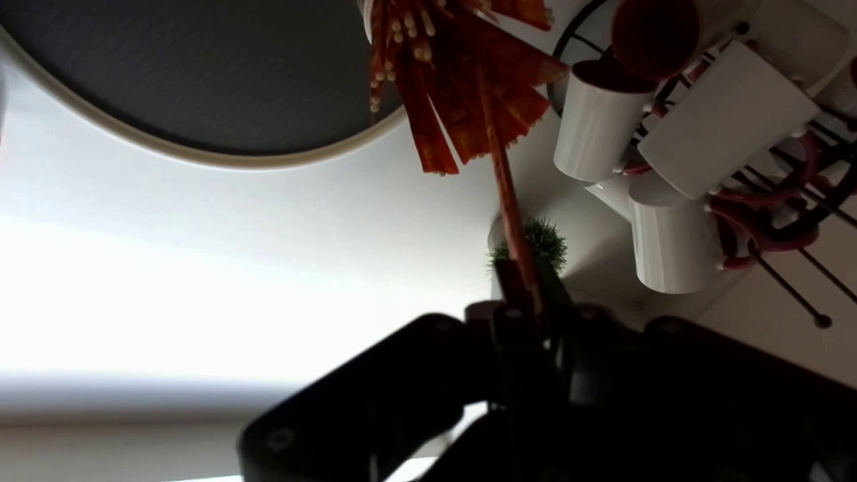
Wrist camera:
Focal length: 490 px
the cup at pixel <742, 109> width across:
7.3 centimetres
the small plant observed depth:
71.4 centimetres
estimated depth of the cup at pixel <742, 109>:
39.7 centimetres
